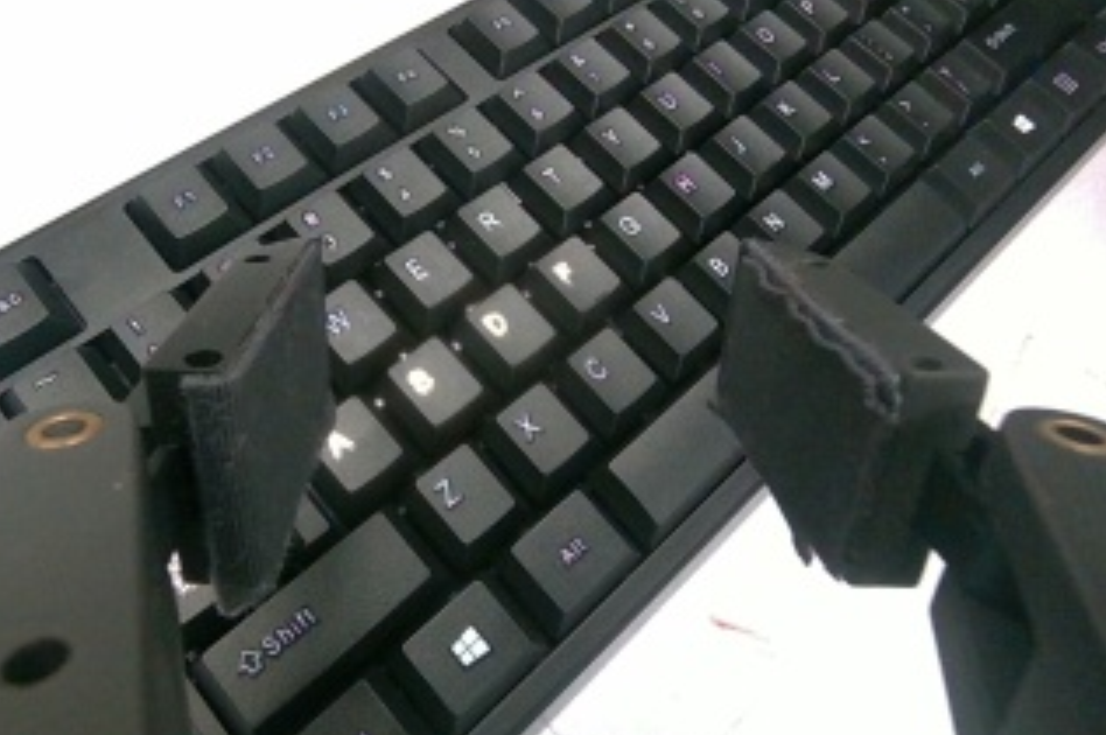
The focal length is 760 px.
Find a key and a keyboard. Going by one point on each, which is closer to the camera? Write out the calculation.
Key: pixel (302, 638), depth ≈ 11.9 cm
Keyboard: pixel (663, 103), depth ≈ 17.5 cm
Comparison: 11.9 < 17.5
Answer: key
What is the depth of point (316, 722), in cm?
11.5
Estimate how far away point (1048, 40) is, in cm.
20.5
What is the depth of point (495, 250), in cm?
15.2
